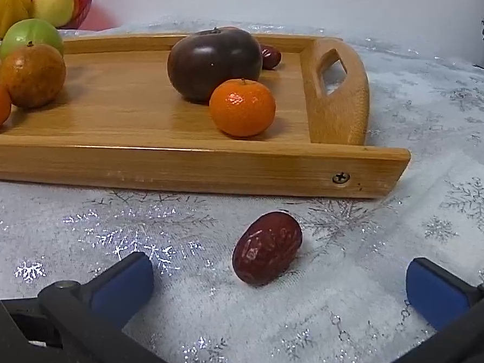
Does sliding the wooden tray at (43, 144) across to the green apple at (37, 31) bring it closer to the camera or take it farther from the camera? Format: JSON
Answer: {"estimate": "farther"}
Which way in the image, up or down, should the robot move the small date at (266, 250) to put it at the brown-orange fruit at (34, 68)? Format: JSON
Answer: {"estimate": "up"}
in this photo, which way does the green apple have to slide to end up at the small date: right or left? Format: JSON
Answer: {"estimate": "right"}
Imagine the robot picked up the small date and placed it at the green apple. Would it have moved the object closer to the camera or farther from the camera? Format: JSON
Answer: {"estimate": "farther"}
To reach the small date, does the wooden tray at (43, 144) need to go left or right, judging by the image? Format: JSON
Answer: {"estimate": "right"}
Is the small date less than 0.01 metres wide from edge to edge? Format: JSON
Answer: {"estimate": false}
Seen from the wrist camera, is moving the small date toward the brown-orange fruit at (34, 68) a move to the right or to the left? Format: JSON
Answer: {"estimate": "left"}
